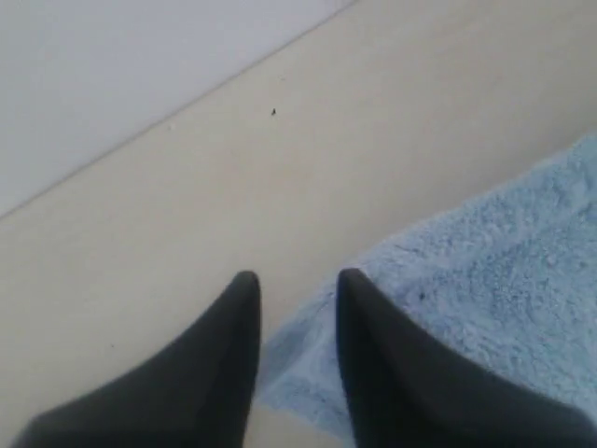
How far off is the spot at pixel column 497, row 163 from whoever took this picture in centimetres?
25.9
Which is nearer to the camera, would you say: the towel located at column 486, row 281 or the spot at pixel column 355, row 61?
towel located at column 486, row 281
Determine whether the spot at pixel column 563, row 136 or the spot at pixel column 293, row 53 is closer to the camera.
spot at pixel column 563, row 136
Give me the range from the camera to the spot at pixel column 269, row 67. In centimetres, please.
35.1
Depth comparison between the spot at pixel column 97, row 144 and the spot at pixel column 545, row 167: which is farther?
spot at pixel column 97, row 144
